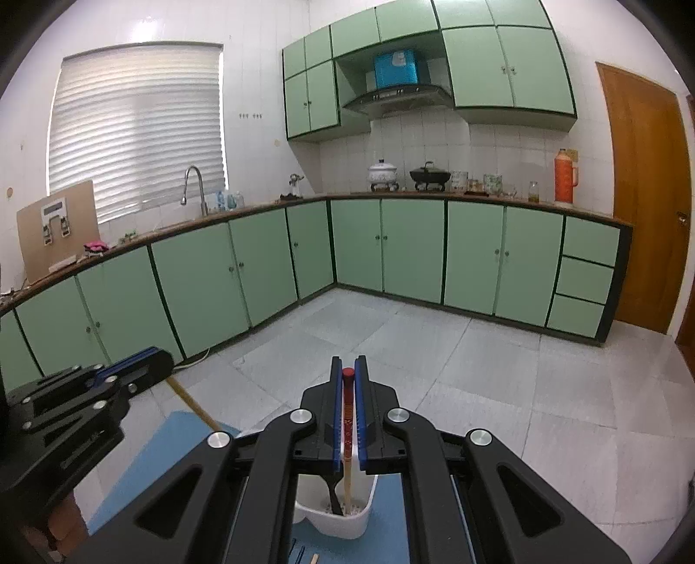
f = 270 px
the spot at 553,342 depth (from camera) (metres) = 1.25
depth to the spot at 441,191 (metres) = 1.65
spatial distance the spot at 441,191 to the spot at 178,322 (metres) = 1.83
